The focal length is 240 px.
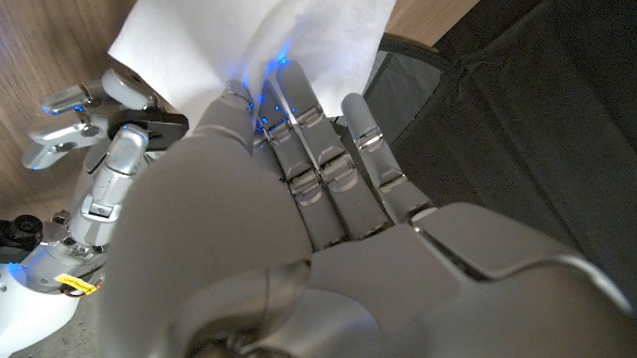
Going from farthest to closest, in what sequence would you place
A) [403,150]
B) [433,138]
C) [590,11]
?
[403,150] > [433,138] > [590,11]

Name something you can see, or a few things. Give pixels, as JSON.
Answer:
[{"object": "paper towel", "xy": [256, 35]}]

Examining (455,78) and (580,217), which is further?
(455,78)

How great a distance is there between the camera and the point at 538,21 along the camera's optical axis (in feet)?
1.251

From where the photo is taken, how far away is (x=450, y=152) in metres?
0.507

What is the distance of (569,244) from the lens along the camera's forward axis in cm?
40.7

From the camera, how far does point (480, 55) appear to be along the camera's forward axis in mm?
439

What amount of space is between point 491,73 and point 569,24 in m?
0.095

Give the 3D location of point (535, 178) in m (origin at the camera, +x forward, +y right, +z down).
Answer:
(0.418, 0.353, 0.000)

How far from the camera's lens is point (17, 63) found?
193mm

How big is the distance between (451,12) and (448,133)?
0.192 meters

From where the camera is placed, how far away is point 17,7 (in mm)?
165

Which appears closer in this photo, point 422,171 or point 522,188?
point 522,188

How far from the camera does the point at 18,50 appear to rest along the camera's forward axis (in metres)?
0.186

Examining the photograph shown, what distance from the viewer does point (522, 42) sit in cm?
39.8

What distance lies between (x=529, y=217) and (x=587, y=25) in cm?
26.2

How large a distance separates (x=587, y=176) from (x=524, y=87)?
0.485 feet

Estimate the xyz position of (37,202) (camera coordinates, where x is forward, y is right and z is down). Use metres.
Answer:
(0.365, -0.459, 0.035)
